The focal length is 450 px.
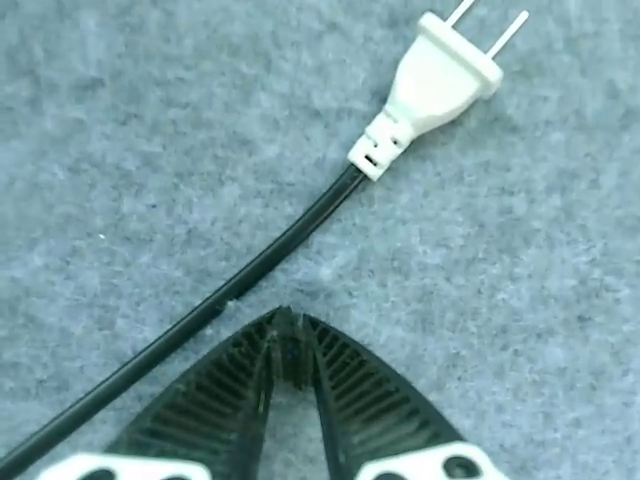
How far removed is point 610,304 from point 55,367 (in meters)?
0.162

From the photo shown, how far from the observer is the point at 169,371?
0.132m

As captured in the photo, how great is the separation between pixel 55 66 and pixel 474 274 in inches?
5.39

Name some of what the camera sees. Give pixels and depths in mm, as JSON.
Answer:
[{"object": "carpet", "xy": [151, 150], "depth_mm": 132}]

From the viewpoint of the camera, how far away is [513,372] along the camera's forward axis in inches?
5.14

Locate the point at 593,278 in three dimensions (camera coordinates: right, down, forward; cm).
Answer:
(7.5, 1.1, 13.1)

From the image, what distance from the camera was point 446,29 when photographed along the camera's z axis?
11.1cm

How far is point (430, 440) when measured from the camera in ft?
0.275

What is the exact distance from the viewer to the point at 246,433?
8.5cm

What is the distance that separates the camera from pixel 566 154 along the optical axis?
13.2cm

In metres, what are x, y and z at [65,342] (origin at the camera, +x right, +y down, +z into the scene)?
(-0.078, 0.029, 0.131)

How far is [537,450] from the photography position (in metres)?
0.130

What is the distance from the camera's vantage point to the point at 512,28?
13.1 centimetres

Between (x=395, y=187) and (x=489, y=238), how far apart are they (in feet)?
0.102

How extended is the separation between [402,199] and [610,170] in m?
0.061
